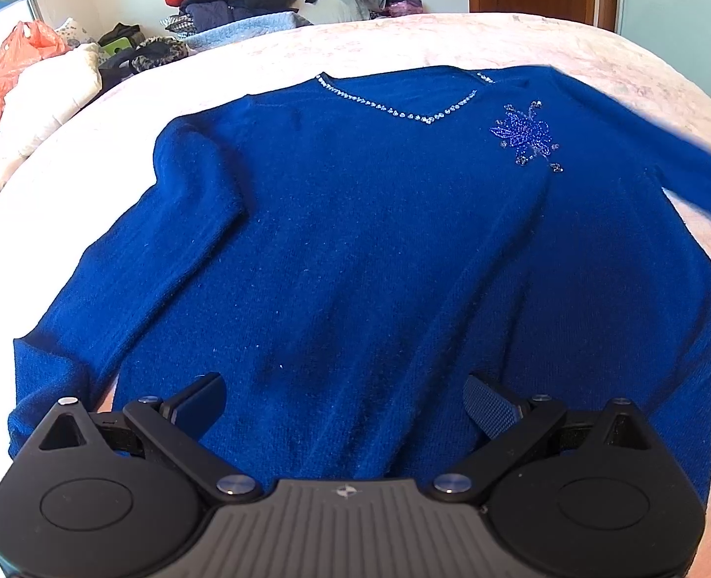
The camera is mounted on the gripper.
**Question:** Camera-to-pale pink bed located at (399, 42) range? Measure in mm. A rough figure will do.
**Answer:** 482 mm.

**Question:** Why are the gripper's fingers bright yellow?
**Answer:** They aren't yellow; they're dark grey or black.

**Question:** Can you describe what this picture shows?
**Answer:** A garment with sparkly trim is spread out on a pale surface in front of a dark gripper, with piles of cloth and bags in the background.

**Question:** How far from the camera would you say the royal blue V-neck sweater located at (350, 234) is? Measure in mm. A rough figure will do.
**Answer:** 224 mm.

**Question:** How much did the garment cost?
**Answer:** The photo can't show that.

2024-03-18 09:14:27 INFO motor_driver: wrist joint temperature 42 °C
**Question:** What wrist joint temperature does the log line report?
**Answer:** 42 °C

